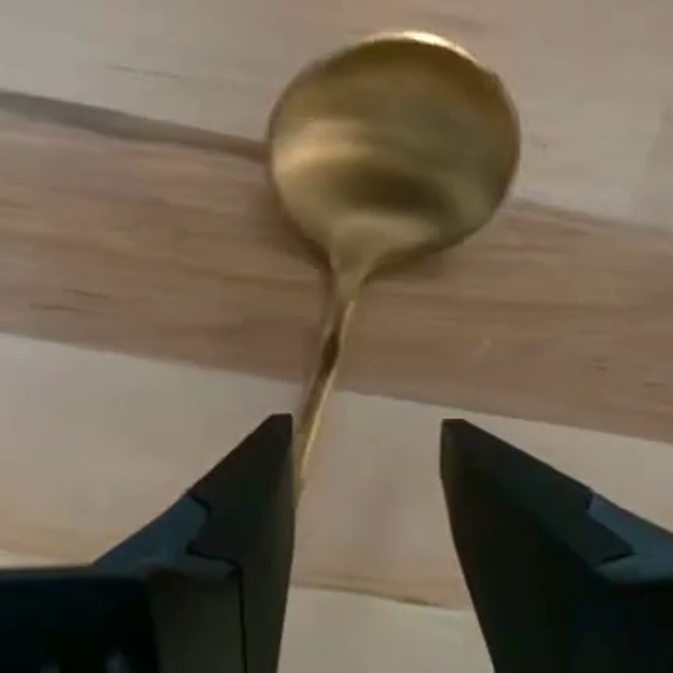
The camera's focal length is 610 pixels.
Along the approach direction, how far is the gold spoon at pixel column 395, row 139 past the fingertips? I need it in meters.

0.007m.

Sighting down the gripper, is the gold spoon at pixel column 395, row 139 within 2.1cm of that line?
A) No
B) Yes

A

